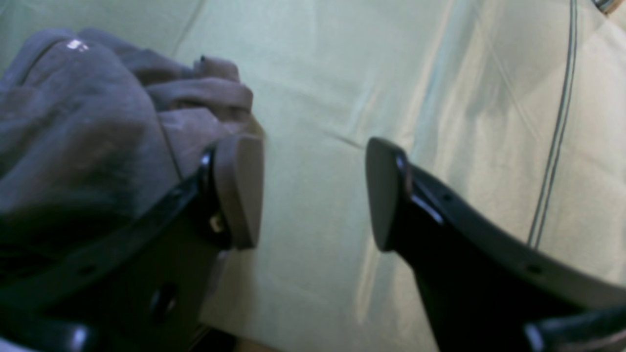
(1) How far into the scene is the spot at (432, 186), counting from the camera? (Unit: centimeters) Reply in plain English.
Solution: The spot at (432, 186) sits about 8.0 cm away.
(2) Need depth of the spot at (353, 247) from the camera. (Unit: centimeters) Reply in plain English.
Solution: Around 22.1 cm.
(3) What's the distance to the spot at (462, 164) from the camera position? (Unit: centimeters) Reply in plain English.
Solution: The camera is 24.5 cm from the spot at (462, 164).
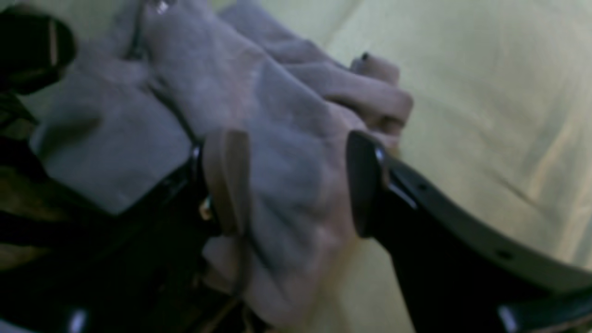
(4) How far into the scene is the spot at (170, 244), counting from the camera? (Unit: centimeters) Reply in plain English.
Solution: The spot at (170, 244) sits about 7.3 cm away.
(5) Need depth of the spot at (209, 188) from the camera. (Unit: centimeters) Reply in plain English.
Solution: Around 8.4 cm.
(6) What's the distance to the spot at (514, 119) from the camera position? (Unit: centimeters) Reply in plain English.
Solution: The camera is 19.0 cm from the spot at (514, 119).
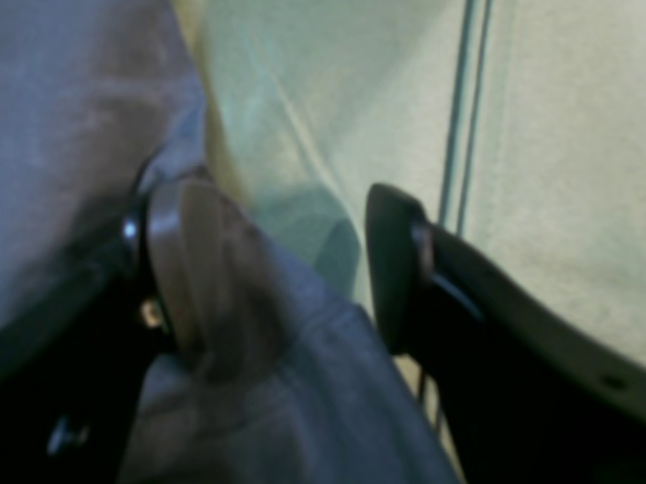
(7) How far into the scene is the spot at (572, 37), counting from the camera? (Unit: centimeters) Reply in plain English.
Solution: The spot at (572, 37) sits about 15.4 cm away.
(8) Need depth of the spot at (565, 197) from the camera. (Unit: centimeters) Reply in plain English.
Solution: Around 14.5 cm.
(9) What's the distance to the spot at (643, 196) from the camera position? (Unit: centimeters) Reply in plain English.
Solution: The camera is 15.1 cm from the spot at (643, 196).
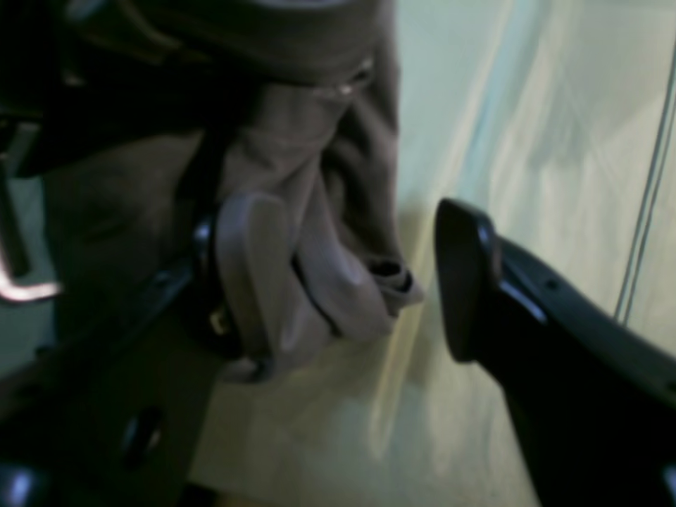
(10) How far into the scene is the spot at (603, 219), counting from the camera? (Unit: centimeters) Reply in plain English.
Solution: The spot at (603, 219) sits about 25.3 cm away.
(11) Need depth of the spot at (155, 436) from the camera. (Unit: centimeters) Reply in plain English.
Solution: Around 7.1 cm.
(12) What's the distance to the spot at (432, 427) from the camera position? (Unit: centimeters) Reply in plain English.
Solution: The camera is 21.4 cm from the spot at (432, 427).
